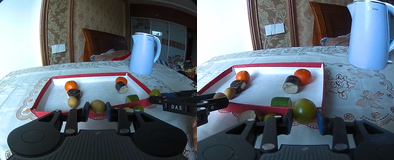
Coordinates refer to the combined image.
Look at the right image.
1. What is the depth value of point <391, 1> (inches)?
approximately 81 inches
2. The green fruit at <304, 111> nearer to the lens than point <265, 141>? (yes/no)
no
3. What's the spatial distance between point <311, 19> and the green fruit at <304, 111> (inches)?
approximately 50 inches
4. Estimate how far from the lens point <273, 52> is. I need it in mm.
approximately 627 millimetres
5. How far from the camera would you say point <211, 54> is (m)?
approximately 0.87 metres
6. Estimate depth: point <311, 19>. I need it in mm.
approximately 1203 millimetres
